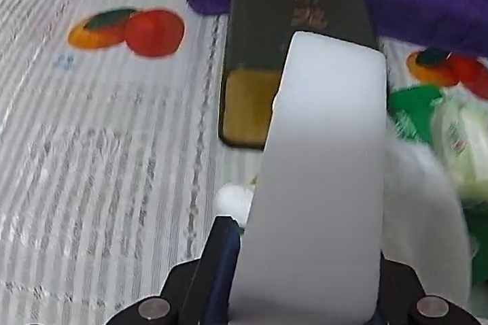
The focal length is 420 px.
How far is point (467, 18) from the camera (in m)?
0.299
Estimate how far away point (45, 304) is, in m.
0.151
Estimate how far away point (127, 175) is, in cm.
20.2
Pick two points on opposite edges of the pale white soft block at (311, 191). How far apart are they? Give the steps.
True span ≈ 2.9 cm
Edges: (258, 180), (383, 207)
Span in the image = sqrt((383 - 258)^2 + (207 - 180)^2) = 128 px
